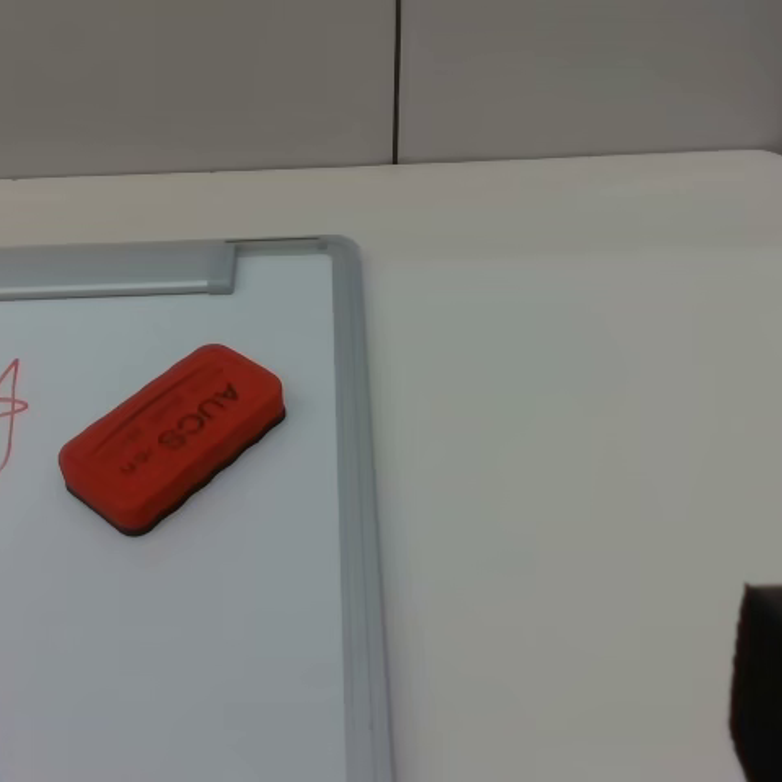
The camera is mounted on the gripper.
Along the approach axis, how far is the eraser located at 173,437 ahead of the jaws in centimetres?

30.5 cm

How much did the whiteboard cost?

The photo doesn't show what the whiteboard cost.

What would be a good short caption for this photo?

Red eraser on a whiteboard

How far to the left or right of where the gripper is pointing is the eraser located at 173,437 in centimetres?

6.4 cm left

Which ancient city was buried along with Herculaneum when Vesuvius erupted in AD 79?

Pompeii

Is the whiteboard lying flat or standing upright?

Lying flat

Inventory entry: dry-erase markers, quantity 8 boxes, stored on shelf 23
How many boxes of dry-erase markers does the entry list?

8 boxes

